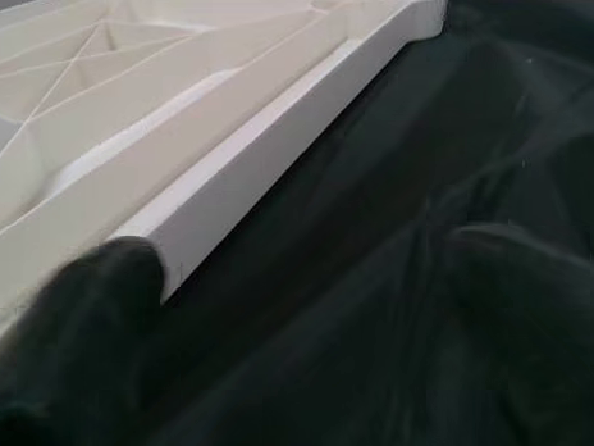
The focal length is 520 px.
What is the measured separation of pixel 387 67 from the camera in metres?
0.373

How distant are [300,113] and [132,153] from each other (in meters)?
0.086

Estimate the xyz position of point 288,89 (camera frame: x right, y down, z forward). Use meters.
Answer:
(-0.004, -0.066, 0.252)

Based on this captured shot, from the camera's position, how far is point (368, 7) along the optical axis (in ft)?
1.228

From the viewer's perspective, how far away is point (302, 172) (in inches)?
9.58

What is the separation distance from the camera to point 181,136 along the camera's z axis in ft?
0.708

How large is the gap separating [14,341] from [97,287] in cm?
1.2

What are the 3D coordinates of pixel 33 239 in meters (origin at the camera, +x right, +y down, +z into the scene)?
(-0.083, 0.005, 0.159)

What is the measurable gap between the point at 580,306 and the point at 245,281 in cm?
12.8

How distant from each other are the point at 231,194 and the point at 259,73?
87mm

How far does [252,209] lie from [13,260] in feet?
0.297

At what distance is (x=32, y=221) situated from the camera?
161 millimetres

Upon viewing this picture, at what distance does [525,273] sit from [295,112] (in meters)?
0.179

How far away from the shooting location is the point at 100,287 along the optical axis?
7.3cm

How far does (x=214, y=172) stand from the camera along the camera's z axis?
195 mm

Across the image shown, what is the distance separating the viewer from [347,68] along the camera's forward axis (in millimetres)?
290

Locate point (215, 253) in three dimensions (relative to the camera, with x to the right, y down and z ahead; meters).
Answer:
(-0.032, 0.012, 0.204)

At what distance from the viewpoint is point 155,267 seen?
0.336 ft
